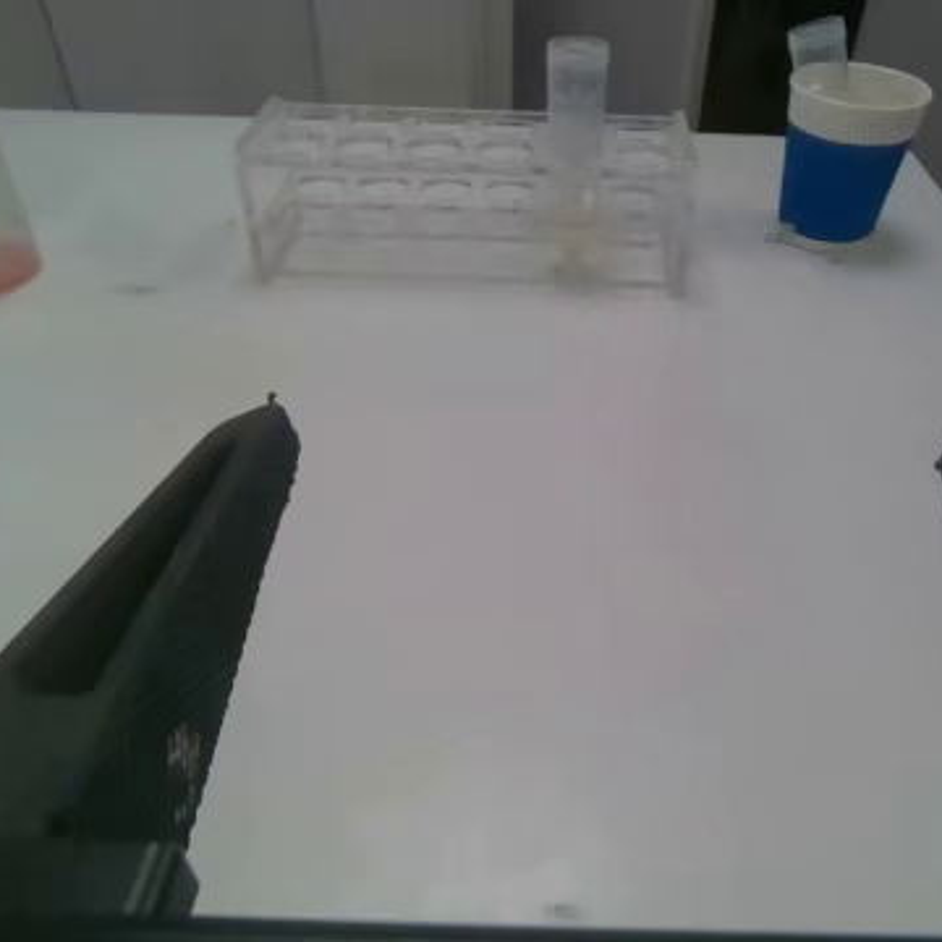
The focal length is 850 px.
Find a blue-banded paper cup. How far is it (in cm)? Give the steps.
Position in the image: (854, 119)
Endpoints: (846, 242), (863, 65)
Apparent size = sqrt((863 - 846)^2 + (242 - 65)^2) = 178 px
Actual size: about 10.3 cm
Distance = focal length * actual size / apparent size = 850 * 10.3 / 178 = 49.2 cm
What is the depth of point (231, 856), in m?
0.242
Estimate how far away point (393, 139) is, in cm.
48.0
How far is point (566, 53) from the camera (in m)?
0.417
